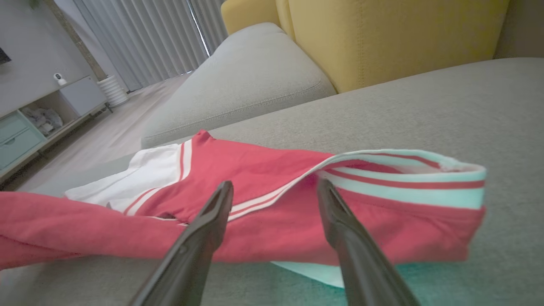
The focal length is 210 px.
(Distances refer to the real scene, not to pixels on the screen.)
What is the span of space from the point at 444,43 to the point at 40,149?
9.946ft

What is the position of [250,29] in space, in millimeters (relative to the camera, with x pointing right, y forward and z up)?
(-218, 2045, 1395)

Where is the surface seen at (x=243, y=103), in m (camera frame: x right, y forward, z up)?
(-0.071, 0.520, 0.167)

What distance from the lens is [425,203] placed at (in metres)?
0.100

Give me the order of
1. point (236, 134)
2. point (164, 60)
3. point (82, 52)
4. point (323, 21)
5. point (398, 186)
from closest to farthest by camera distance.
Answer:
point (398, 186)
point (236, 134)
point (323, 21)
point (82, 52)
point (164, 60)

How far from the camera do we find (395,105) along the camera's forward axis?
0.247m

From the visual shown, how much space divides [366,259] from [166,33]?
4016 mm

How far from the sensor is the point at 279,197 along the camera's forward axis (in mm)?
131

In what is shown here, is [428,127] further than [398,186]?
Yes

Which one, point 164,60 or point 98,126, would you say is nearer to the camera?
point 98,126

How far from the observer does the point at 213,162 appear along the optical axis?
21.3 cm

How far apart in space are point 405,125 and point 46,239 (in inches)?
12.73

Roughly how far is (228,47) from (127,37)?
2.880m

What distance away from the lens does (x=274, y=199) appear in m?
0.130

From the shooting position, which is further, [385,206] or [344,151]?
[344,151]

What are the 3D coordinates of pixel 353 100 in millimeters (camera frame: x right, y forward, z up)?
(114, 293, 99)

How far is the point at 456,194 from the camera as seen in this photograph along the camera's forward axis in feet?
0.303

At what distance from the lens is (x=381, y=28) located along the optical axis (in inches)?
14.65

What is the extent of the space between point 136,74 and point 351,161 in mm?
4309

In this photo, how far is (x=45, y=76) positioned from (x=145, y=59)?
4.583 feet

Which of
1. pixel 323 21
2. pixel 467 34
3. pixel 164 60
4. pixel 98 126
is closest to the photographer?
pixel 467 34

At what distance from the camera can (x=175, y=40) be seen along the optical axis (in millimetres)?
3150

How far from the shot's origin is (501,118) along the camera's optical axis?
181 millimetres
